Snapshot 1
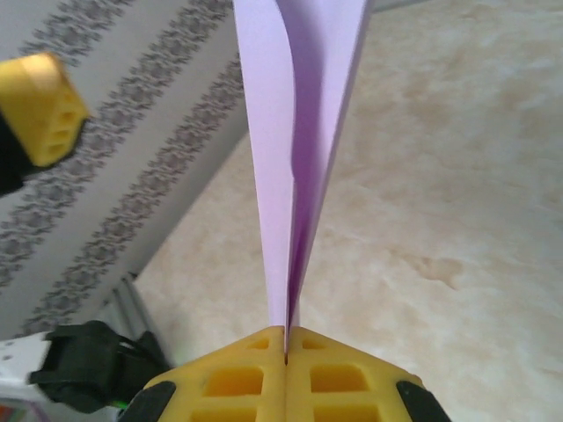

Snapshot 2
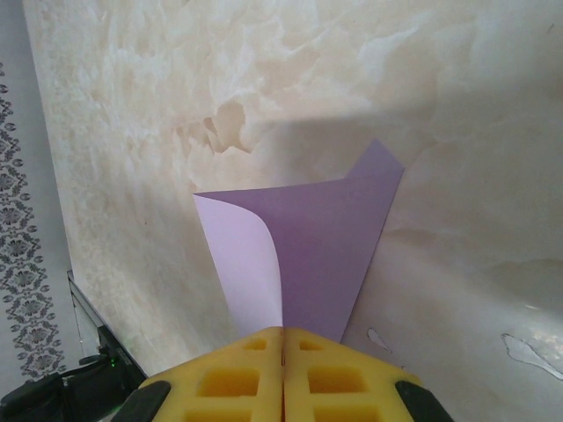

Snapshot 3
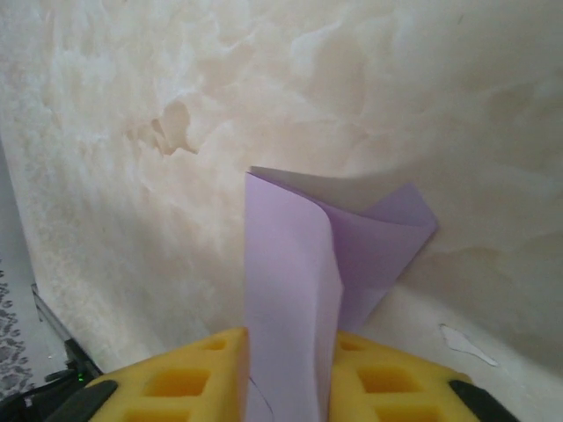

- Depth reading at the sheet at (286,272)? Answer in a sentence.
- From the look of it, the sheet at (286,272) is 14.5 centimetres from the camera.
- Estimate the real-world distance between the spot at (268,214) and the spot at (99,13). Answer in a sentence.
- The Euclidean distance from the spot at (268,214) to the spot at (99,13) measures 17.6 centimetres.
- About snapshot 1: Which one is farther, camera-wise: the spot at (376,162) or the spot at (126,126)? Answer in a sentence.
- Ranking the spot at (376,162) and the spot at (126,126) by depth, the farther comes out as the spot at (126,126).
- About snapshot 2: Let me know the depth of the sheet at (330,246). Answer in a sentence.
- The sheet at (330,246) is at a depth of 12.5 centimetres.
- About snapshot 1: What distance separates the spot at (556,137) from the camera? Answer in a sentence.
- In camera coordinates, the spot at (556,137) has a depth of 31.8 centimetres.
